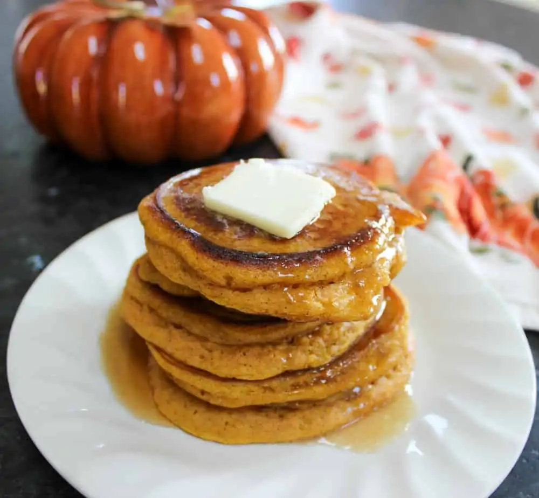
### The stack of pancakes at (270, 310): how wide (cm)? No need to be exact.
11 cm.

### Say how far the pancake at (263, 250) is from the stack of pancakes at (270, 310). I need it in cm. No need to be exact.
2 cm.

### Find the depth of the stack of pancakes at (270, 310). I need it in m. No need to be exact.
0.34 m.

